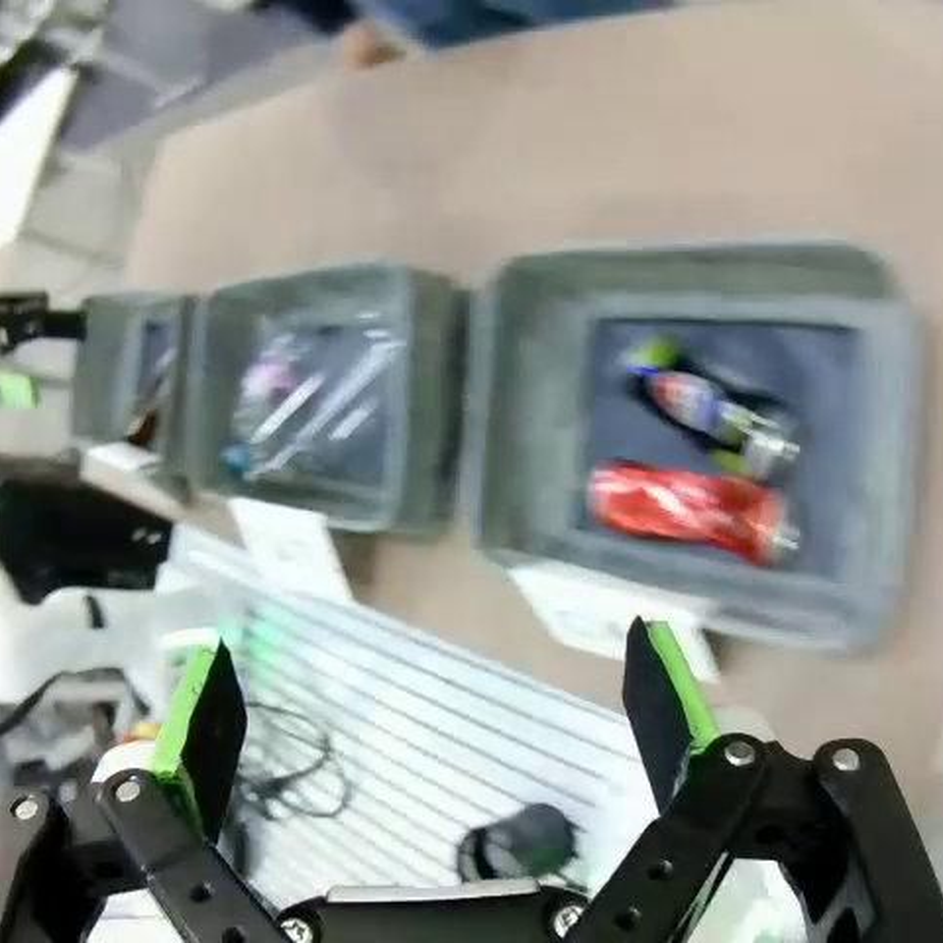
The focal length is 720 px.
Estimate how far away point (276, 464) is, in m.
0.754
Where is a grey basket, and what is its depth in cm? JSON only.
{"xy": [545, 305], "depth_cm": 53.1}
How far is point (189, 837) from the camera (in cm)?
9.0
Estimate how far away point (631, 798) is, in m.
0.612
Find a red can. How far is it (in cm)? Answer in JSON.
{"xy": [735, 515], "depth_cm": 41.8}
